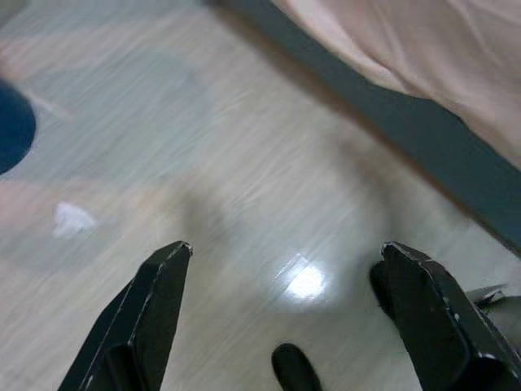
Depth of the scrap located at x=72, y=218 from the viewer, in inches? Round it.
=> Somewhere near 28 inches.
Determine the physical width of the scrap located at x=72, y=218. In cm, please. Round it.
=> I'd say 7 centimetres.
